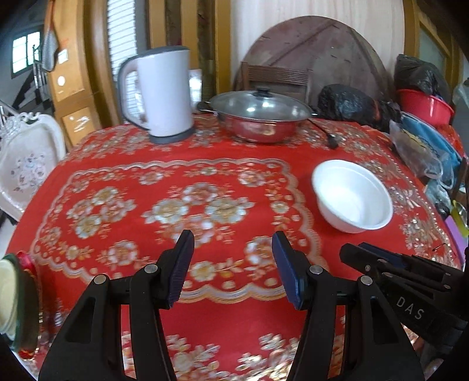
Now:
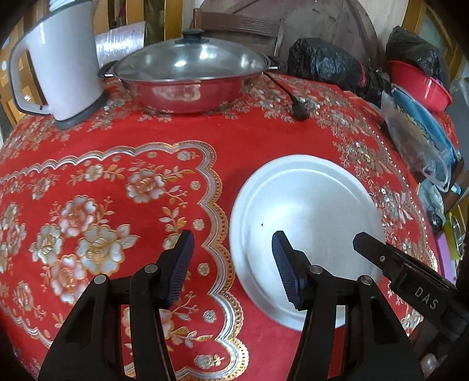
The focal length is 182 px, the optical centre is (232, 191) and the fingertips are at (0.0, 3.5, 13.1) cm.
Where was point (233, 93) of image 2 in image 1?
[291, 132]
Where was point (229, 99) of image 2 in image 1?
[289, 136]
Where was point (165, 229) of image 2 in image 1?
[269, 199]
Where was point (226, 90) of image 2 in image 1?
[290, 129]
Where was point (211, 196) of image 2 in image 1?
[293, 185]
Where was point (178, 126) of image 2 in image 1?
[262, 150]
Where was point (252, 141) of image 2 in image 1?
[308, 160]
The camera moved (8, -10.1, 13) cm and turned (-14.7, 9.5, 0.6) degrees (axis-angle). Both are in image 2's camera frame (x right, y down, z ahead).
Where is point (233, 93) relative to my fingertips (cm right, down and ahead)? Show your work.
Match in image 1: (291, 132)
Lens distortion: too large to triangulate
Estimated depth ≈ 23.6 cm
Right of the camera ≈ 0.2 cm
Down from the camera ≈ -14.3 cm
From the fingertips = (right, down, depth) − fingertips = (0.2, -14.3, 23.6) − (0.0, 3.5, 13.1) = (0.2, -17.8, 10.5) cm
If I closed now, would that point be between the fingertips? no
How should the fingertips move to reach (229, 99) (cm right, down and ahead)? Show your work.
Match in image 1: (289, 136)
Lens distortion: too large to triangulate
Estimated depth ≈ 24.6 cm
Right of the camera ≈ -0.5 cm
Down from the camera ≈ -13.8 cm
From the fingertips = (right, down, depth) − fingertips = (-0.5, -13.8, 24.6) − (0.0, 3.5, 13.1) = (-0.5, -17.3, 11.5) cm
If I closed now, would that point be between the fingertips? no
